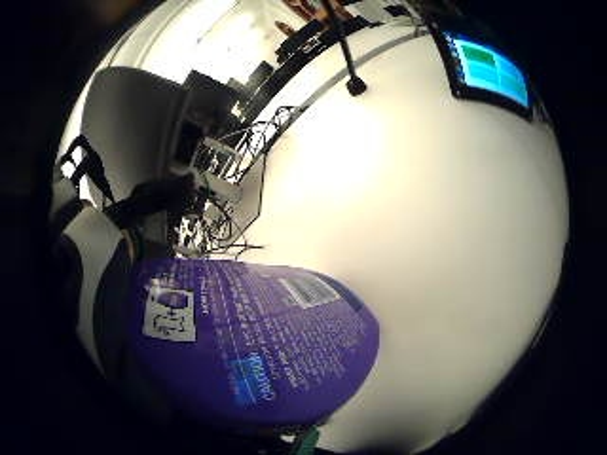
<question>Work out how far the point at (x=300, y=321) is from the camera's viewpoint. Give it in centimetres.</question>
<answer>6.2 centimetres</answer>
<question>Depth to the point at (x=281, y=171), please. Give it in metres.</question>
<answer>0.282 metres</answer>
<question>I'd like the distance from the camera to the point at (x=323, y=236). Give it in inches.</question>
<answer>6.3 inches</answer>
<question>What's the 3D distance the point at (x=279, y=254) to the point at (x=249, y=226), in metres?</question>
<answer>0.143 metres</answer>
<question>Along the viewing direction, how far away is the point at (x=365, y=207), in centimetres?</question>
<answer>13.6 centimetres</answer>
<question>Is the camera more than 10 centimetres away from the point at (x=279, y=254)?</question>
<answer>yep</answer>
